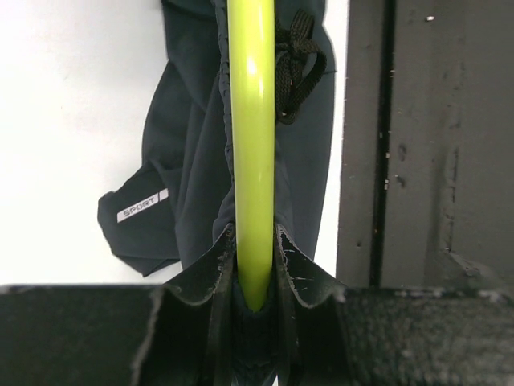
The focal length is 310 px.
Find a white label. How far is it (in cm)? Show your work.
Location: (161, 196)
Opposite edges: (117, 218), (168, 192)
Size in the image = √((168 − 117)² + (218 − 192)²) = 57 px
Real size ≈ 5.1 cm
Depth = focal length × real size ÷ size in the image = 310 × 5.1 ÷ 57 = 27.7 cm
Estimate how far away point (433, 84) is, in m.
0.286
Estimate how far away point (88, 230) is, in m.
0.339
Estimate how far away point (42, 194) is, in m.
0.347
